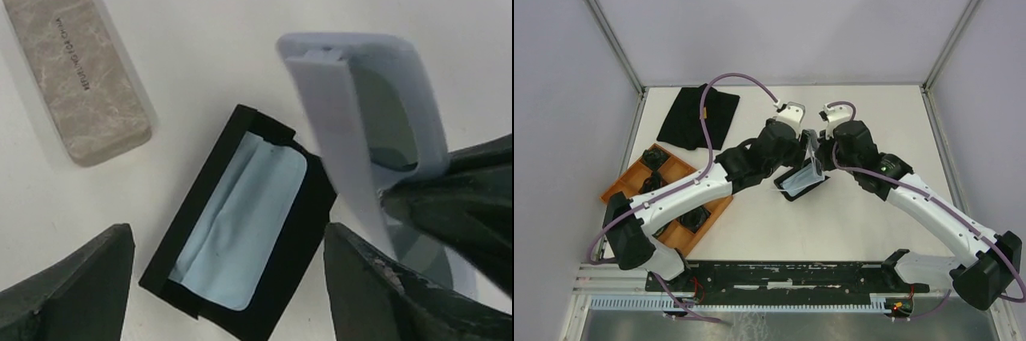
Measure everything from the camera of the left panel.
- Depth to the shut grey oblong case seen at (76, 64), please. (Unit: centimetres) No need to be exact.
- Its depth is about 36 centimetres.
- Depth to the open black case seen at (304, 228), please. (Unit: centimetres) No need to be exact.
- Its depth is about 36 centimetres.
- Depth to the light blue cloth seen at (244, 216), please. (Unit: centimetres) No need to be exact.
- Its depth is about 37 centimetres.
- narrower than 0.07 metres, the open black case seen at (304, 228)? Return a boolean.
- false
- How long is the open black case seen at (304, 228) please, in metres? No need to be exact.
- Probably 0.16 metres.
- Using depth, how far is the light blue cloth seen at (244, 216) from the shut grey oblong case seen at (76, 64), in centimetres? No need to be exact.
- roughly 18 centimetres
